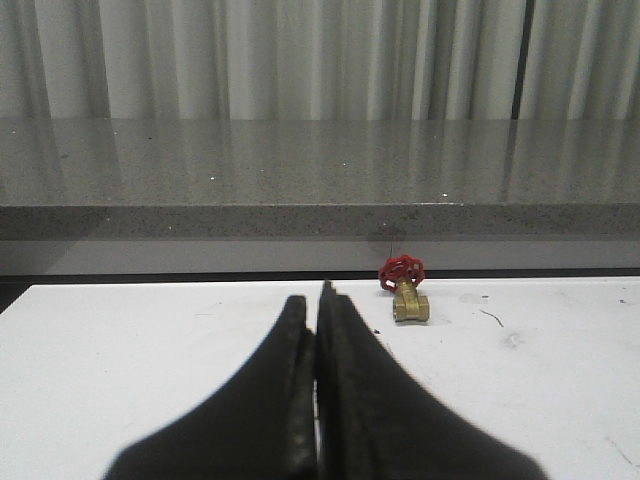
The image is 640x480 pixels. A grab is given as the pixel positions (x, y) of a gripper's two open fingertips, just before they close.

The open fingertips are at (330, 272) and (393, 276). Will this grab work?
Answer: No

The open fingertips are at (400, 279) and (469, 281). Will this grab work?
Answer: No

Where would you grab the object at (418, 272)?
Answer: [[366, 281], [436, 285]]

